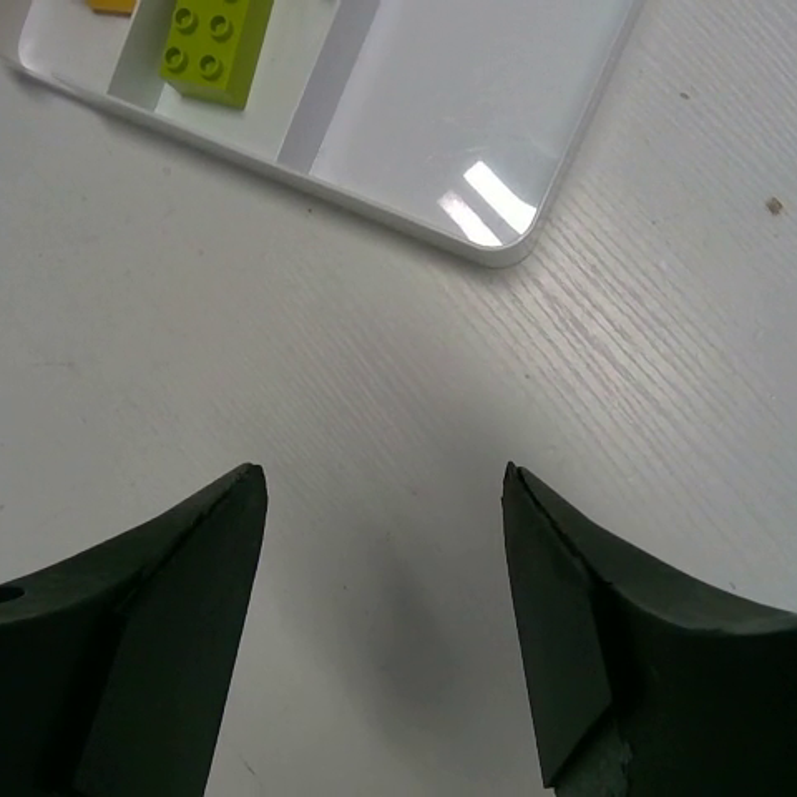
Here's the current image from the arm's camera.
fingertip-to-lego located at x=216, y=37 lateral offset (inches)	left: 3
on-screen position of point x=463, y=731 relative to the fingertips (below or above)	below
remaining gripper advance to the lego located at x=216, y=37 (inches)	8
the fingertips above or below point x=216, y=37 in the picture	below
